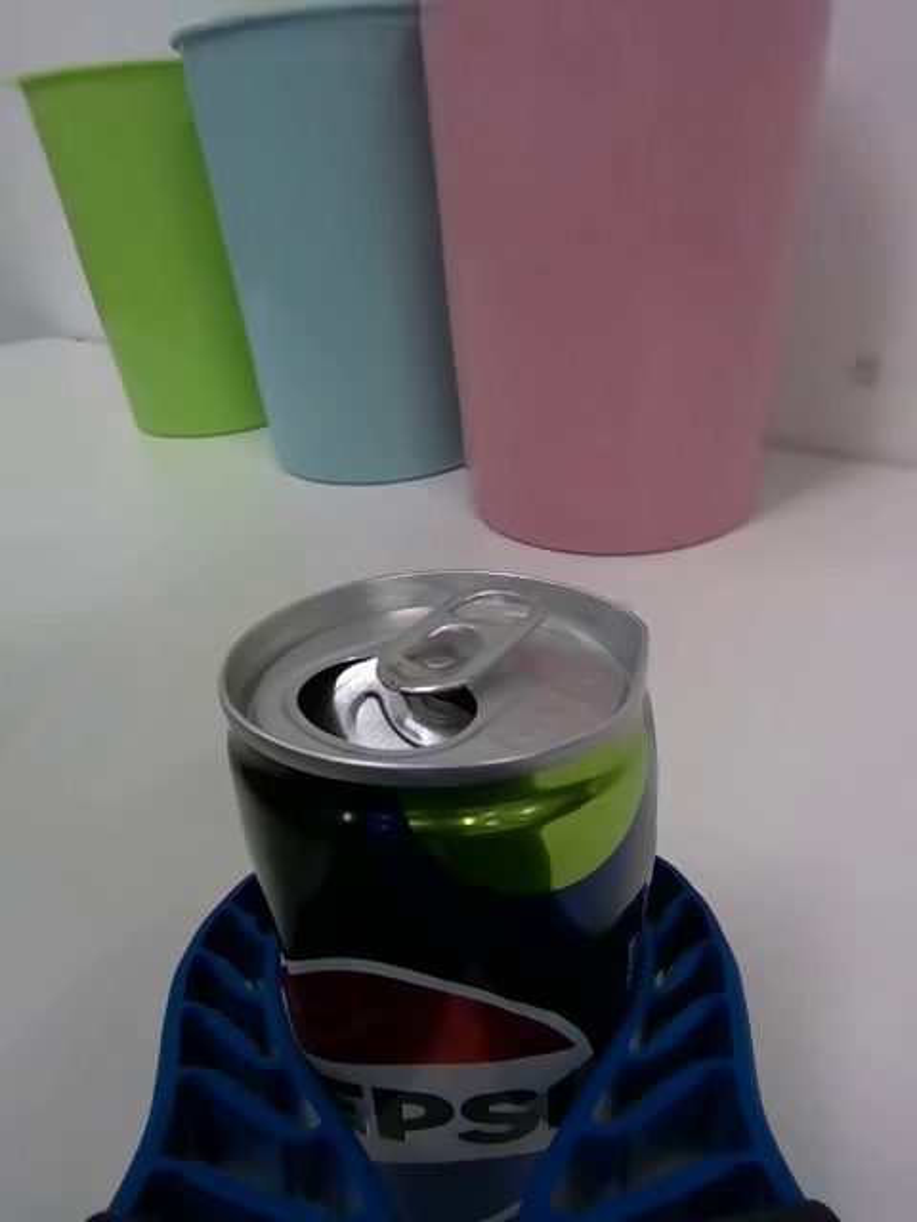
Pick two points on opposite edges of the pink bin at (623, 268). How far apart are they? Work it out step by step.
Actual size ≈ 14.1 cm
Edge pixels: (447, 277), (788, 277)
Apparent size = 788 - 447 = 341 px
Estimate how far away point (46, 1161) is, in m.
0.150
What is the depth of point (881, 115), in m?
0.341
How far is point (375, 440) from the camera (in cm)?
42.5
